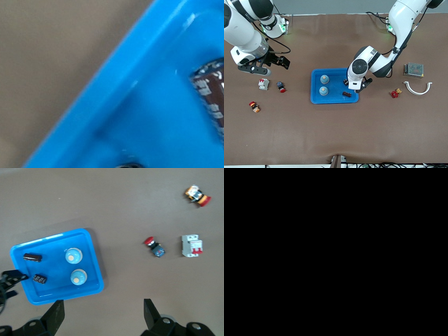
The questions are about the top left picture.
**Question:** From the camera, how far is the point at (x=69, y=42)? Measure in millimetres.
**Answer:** ~213 millimetres

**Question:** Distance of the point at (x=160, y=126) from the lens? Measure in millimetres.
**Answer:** ~212 millimetres

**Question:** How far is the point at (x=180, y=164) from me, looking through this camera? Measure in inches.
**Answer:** ~8.5 inches

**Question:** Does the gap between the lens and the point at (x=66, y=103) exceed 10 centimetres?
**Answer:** yes

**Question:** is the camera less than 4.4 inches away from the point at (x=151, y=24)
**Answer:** no

